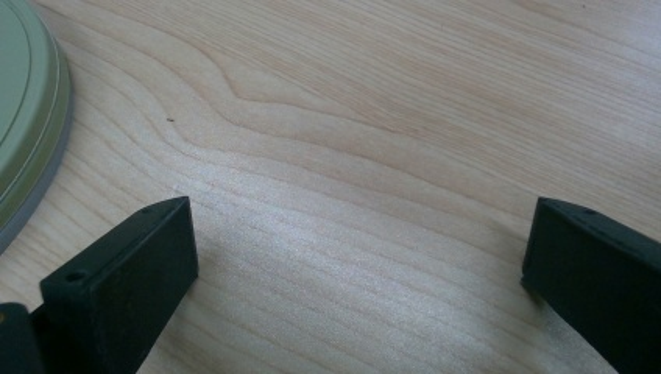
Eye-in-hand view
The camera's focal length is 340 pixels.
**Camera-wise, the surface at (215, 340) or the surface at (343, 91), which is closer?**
The surface at (215, 340).

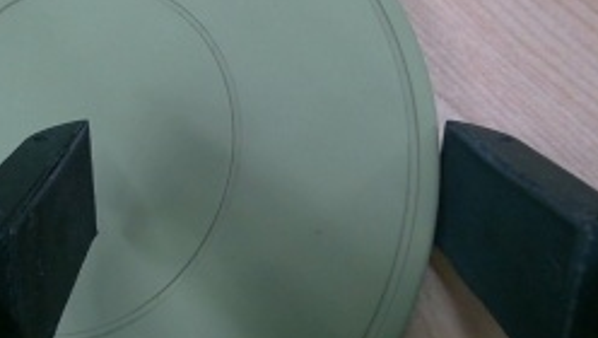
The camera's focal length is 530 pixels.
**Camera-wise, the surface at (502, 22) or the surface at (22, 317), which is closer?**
The surface at (22, 317).

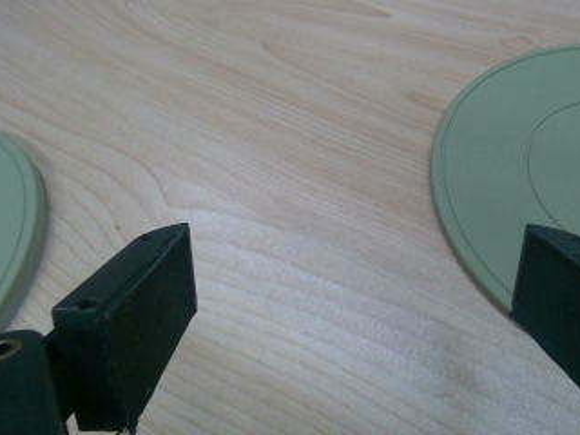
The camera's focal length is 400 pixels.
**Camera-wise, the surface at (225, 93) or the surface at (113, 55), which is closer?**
The surface at (225, 93).

